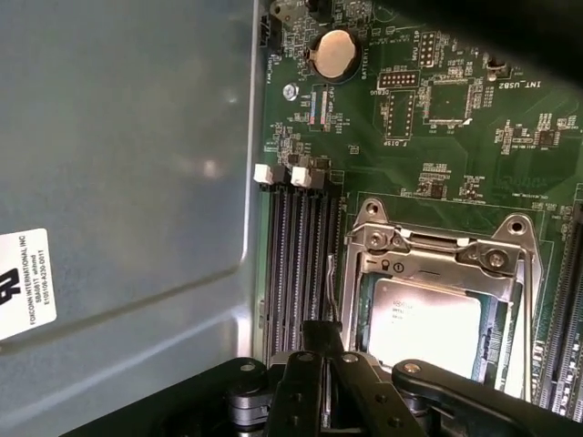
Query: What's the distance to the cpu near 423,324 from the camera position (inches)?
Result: 5.8
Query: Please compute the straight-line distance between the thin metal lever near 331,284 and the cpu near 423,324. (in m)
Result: 0.046
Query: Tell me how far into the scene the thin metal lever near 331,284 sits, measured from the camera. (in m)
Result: 0.174
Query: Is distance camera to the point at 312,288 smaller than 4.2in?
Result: No.
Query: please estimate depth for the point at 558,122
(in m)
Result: 0.123
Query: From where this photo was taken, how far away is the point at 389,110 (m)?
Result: 0.152
